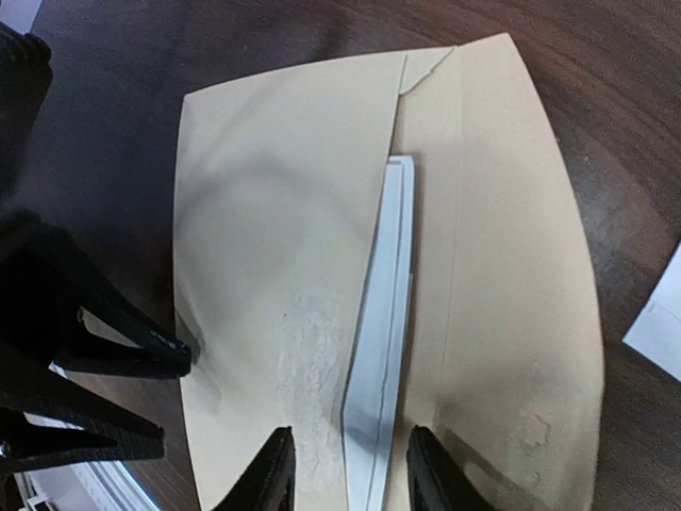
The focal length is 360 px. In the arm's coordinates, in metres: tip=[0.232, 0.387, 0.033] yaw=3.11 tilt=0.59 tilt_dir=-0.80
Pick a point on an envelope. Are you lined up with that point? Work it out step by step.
Envelope: at (284, 149)
Going straight down, the gripper lands at: (371, 425)
Gap right in the image ≈ -0.028 m
Gap up in the image ≈ 0.088 m
Image right, in the arm's axes = (cos(yaw), sin(yaw)) = (cos(3.11), sin(3.11)) = (-1.000, 0.032)
Image up, in the arm's axes = (-sin(yaw), cos(yaw)) = (-0.032, -1.000)
Move = gap right × image right + gap up × image up = -0.028 × (-1.000, 0.032) + 0.088 × (-0.032, -1.000) = (0.025, -0.089) m
Target = tip + move = (0.232, 0.387) + (0.025, -0.089) = (0.257, 0.298) m
Distance to move = √(0.025² + (-0.089)²) = 0.092 m
Lined up (within 0.02 m)? 0.092 ≥ 0.02, so no
